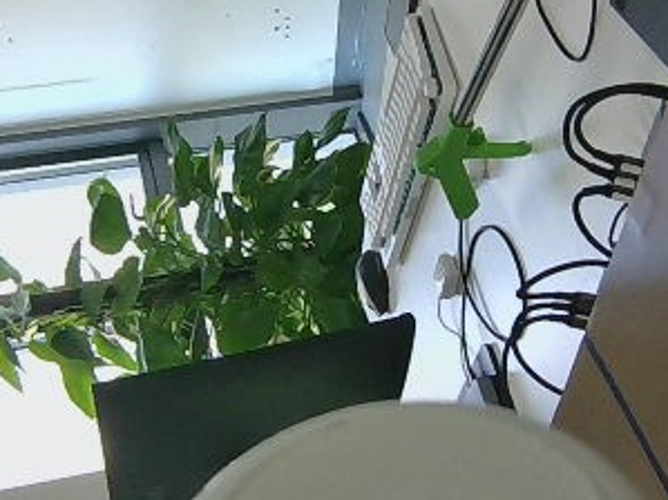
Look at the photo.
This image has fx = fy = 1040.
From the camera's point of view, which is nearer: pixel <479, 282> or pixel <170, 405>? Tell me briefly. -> Closer: pixel <170, 405>
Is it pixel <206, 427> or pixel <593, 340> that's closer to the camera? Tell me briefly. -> Pixel <593, 340>, it seems.
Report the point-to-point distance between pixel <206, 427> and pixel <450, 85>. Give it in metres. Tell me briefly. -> Roughly 0.468 m.
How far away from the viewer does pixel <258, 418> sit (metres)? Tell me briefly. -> 1.069 m or so.
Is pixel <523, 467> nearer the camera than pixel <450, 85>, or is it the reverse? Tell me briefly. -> Looks like pixel <523, 467>.
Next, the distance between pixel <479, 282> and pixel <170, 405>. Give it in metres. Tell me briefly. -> Around 0.402 m, point to point.
